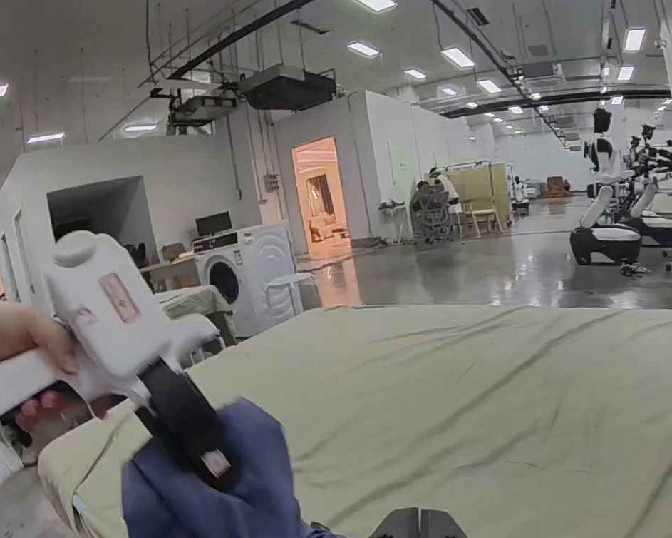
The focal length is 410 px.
Estimate depth: the point at (213, 201).

8.14 meters

Please determine how far apart the point at (94, 148) and the point at (213, 201) are.

2.66 meters

please estimate depth for the point at (376, 169)

7.64 meters

Next: the point at (413, 120) or the point at (94, 148), which is closer to the camera?

the point at (94, 148)

Say the depth of the point at (194, 142).

7.97 meters

